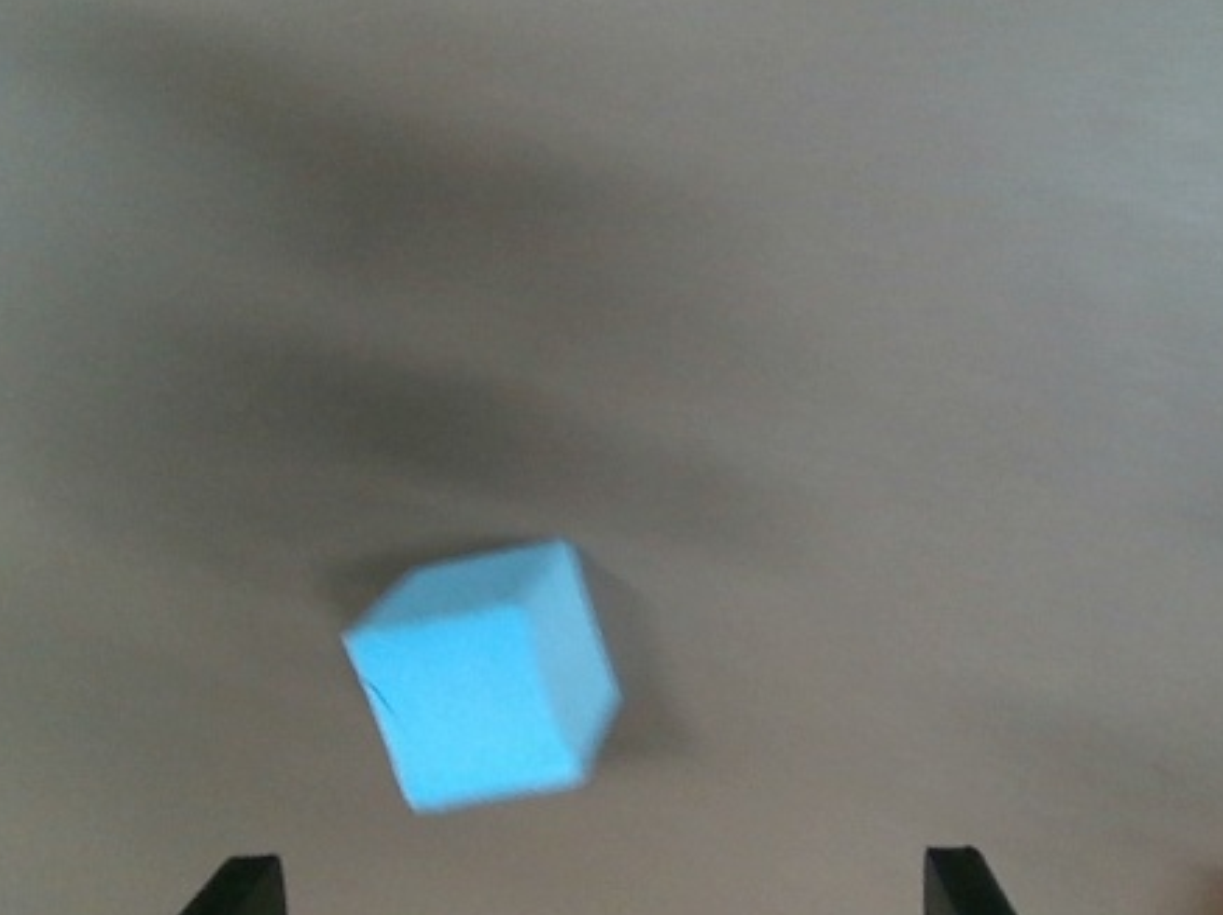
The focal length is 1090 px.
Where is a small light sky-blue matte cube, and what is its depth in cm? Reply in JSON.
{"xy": [482, 664], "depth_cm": 31.9}
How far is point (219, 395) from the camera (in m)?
0.379
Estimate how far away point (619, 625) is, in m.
0.380
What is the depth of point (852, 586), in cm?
36.2
